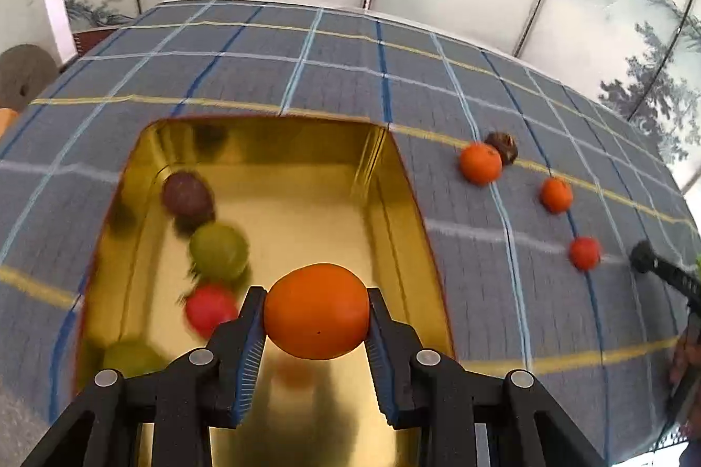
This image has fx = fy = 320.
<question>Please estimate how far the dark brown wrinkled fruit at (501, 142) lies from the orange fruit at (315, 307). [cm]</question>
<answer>28.2</answer>
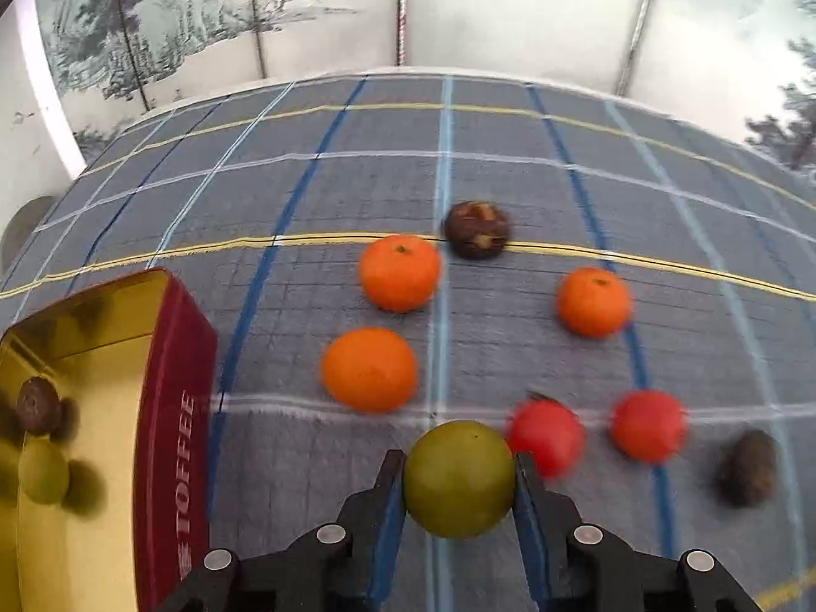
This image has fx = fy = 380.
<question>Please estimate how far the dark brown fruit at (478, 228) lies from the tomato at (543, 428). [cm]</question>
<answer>11.5</answer>
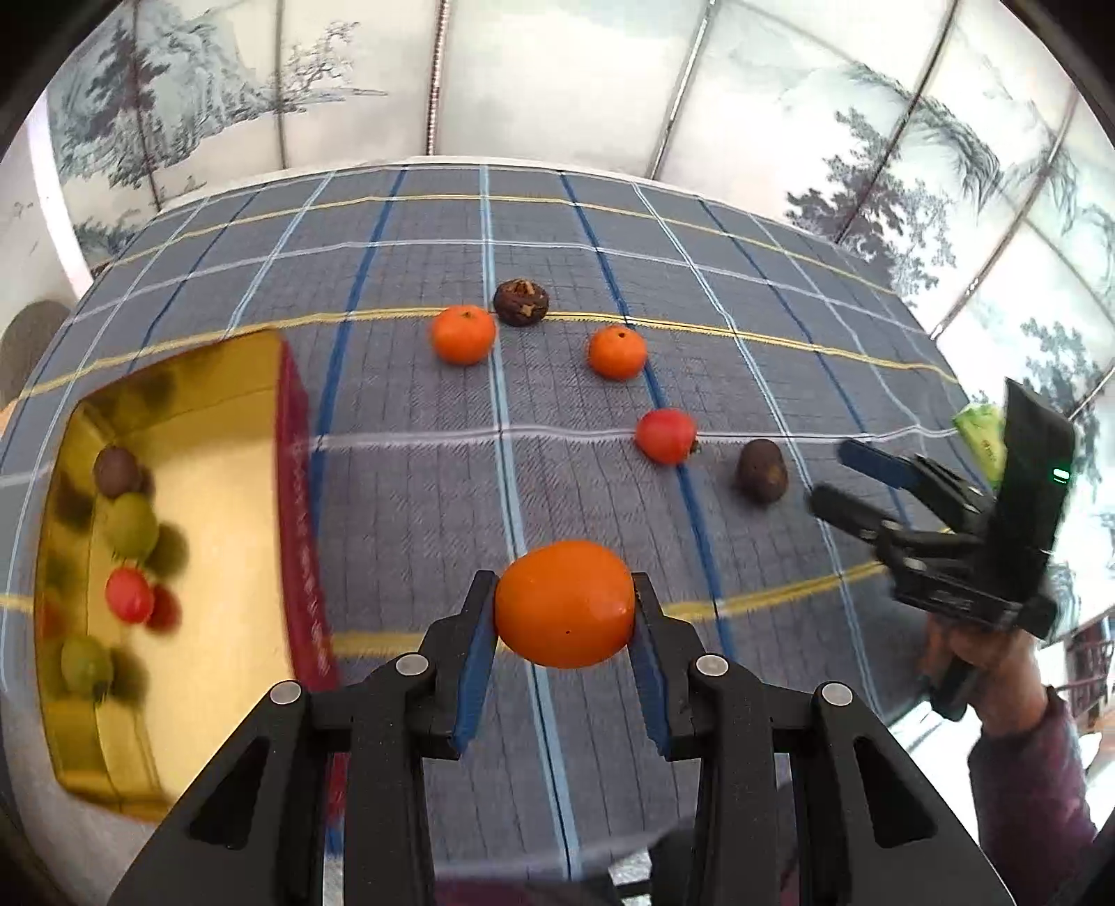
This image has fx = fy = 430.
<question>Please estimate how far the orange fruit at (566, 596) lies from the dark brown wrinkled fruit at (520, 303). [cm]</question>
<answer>22.8</answer>
